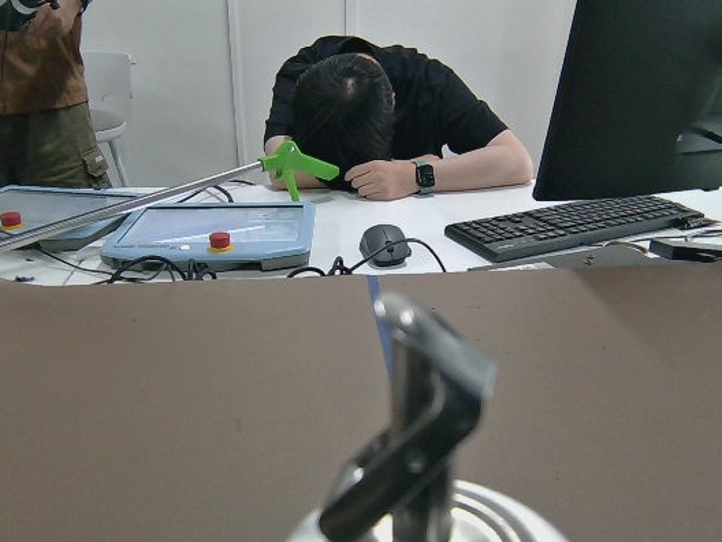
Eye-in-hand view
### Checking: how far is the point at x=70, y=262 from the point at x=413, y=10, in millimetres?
1866 mm

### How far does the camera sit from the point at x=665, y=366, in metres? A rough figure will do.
0.49 m

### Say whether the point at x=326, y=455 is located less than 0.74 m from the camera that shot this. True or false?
true

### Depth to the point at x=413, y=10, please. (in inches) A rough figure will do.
94 in

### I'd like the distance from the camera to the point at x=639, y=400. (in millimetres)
447 mm

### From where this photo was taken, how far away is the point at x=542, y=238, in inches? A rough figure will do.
38 in

